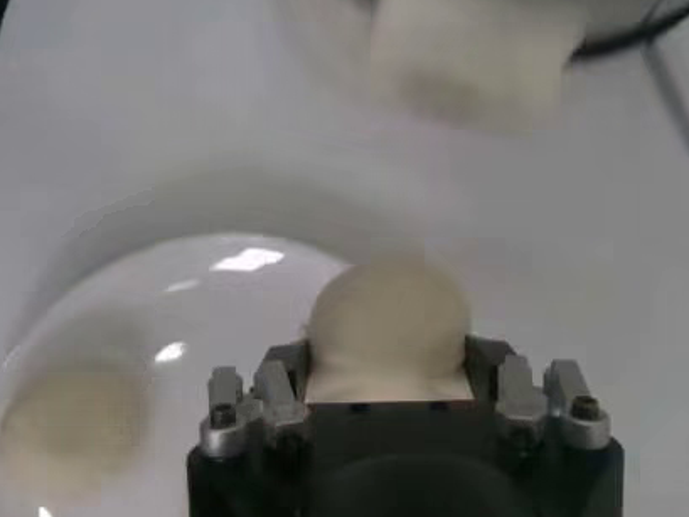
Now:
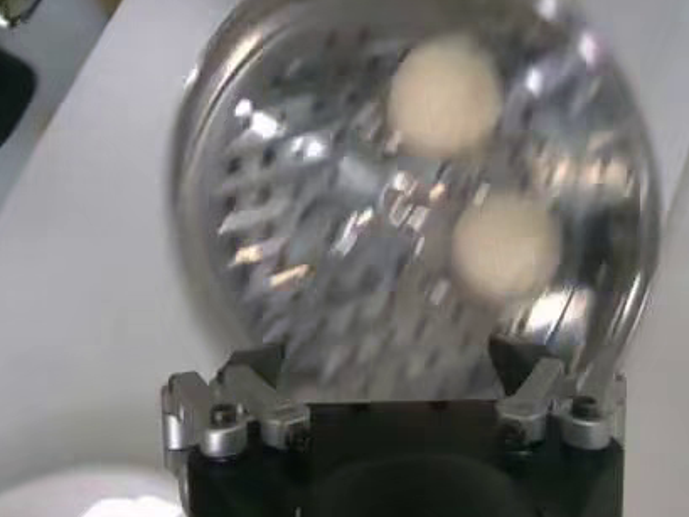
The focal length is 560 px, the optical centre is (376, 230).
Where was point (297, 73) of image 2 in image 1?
out of view
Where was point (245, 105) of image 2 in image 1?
out of view
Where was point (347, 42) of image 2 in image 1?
out of view
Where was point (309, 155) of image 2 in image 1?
out of view
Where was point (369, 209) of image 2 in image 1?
out of view
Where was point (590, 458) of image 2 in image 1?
on the gripper
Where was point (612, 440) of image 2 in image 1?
on the gripper
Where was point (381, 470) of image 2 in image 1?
on the gripper
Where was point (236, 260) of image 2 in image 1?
out of view
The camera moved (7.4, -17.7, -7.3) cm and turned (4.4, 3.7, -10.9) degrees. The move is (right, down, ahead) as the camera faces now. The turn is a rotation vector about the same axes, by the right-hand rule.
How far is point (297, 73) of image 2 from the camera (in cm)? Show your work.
Match in image 1: out of view, so can't triangulate
Estimated depth ≈ 37.7 cm
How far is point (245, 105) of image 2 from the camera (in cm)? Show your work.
Match in image 1: out of view, so can't triangulate
Estimated depth ≈ 36.4 cm
